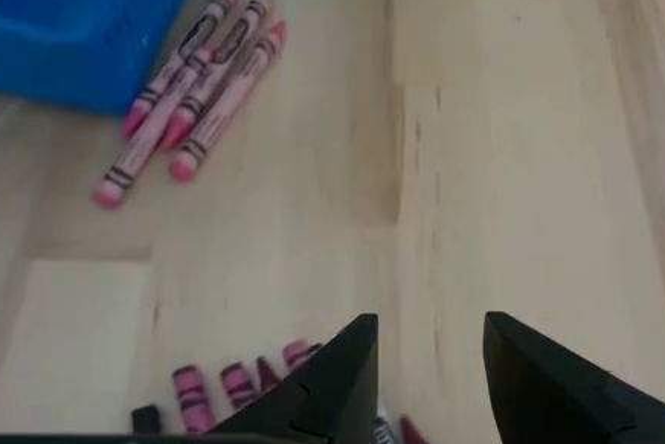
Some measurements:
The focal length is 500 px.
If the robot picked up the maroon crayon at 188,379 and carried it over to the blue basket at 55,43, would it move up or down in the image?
up
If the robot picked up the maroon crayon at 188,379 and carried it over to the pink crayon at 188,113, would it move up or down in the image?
up
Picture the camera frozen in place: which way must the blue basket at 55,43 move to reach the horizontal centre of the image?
right
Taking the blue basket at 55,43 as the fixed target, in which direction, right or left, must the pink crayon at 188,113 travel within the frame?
left
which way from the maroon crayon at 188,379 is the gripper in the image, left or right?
right
